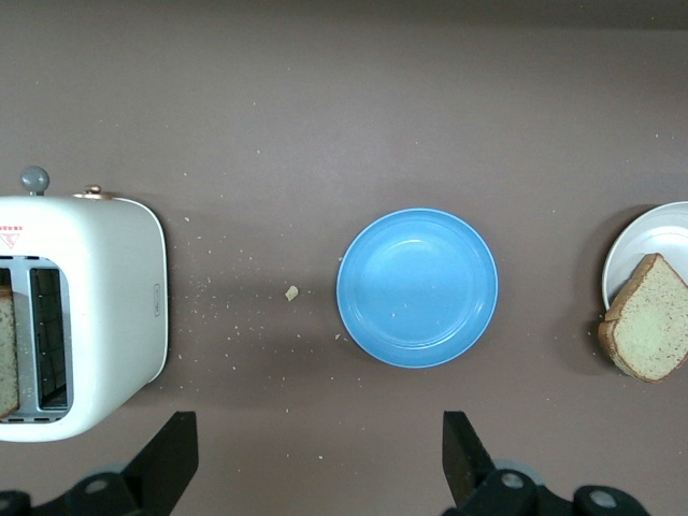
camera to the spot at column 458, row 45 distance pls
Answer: around 0.50 m
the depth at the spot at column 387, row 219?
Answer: around 0.50 m
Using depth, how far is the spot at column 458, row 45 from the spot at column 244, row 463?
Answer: around 0.60 m
